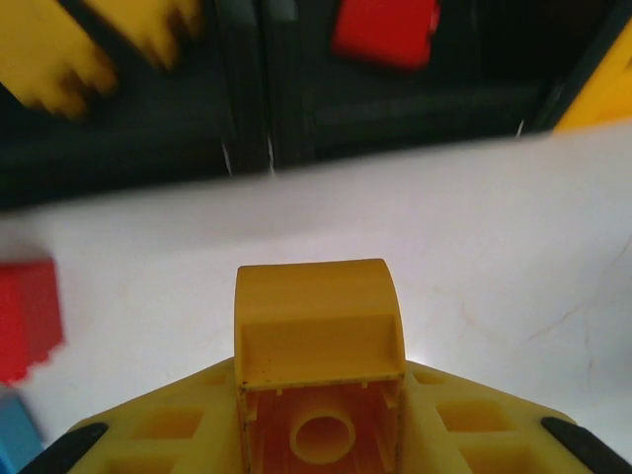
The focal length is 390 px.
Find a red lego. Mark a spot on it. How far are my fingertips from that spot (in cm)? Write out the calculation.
Where the fingertips would meet: at (323, 380), depth ≈ 9.4 cm
Red lego: at (32, 331), depth ≈ 14.5 cm
Ahead = object depth − fingertip depth = 14.5 − 9.4 = 5.1 cm
Right of the fingertips ≈ -10.9 cm
Down from the fingertips ≈ 0.1 cm
Distance = √(ahead² + right² + down²) = √(5.1² + (-10.9)² + 0.1²) = 12.0 cm
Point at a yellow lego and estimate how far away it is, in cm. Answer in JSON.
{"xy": [51, 63], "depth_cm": 13.1}
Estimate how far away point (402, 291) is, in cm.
19.5
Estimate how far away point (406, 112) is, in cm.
14.2
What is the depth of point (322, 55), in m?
0.175
